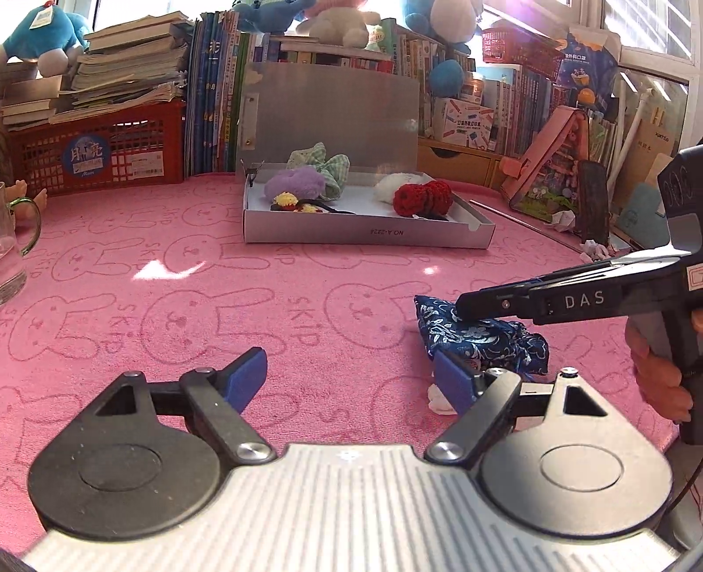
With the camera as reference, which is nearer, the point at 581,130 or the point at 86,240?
the point at 86,240

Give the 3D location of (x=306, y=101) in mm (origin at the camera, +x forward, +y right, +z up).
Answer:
(495, -74, 295)

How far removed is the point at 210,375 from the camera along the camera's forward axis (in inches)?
3.67

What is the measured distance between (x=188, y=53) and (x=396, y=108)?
1.221ft

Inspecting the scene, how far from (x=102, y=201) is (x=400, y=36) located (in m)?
0.617

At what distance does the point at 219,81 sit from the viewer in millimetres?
433

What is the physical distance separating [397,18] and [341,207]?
45.9cm

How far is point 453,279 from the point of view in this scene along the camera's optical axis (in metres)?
0.316

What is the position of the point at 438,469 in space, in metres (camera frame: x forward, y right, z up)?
(0.053, 0.017, -0.037)

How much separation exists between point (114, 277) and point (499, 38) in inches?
33.74

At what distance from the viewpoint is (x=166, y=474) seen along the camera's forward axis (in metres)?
0.046

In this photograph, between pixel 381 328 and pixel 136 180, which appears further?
pixel 136 180

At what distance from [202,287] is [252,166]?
11.53 inches

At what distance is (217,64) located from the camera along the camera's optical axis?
415 mm

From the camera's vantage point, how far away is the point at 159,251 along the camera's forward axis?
28.5 centimetres

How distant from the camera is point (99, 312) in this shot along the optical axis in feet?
0.654

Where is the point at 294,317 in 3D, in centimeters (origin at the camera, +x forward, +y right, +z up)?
(23.6, -4.1, -3.0)

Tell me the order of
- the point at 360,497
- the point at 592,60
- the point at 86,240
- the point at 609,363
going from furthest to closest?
1. the point at 592,60
2. the point at 86,240
3. the point at 609,363
4. the point at 360,497

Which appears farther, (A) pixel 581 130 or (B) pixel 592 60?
(B) pixel 592 60

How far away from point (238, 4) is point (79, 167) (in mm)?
397

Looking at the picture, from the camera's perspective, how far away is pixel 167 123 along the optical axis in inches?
16.68

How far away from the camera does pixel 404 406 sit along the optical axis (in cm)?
18.0

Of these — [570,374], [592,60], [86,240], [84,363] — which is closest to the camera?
[570,374]
